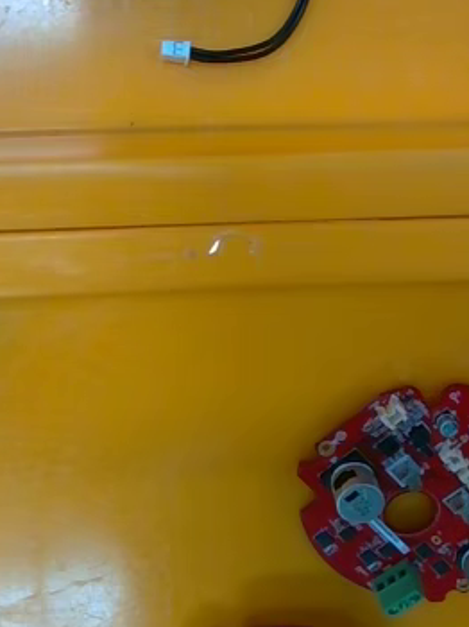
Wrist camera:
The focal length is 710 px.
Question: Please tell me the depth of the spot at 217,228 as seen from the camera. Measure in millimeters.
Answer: Around 163 millimeters.

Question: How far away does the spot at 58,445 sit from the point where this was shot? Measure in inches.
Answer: It's roughly 9.4 inches from the lens.

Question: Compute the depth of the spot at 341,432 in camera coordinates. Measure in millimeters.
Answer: 245 millimeters or so.

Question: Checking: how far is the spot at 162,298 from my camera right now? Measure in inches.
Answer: Somewhere near 9.1 inches.

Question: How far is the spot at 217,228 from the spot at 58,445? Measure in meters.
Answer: approx 0.116 meters

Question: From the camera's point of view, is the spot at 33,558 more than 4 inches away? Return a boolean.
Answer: true

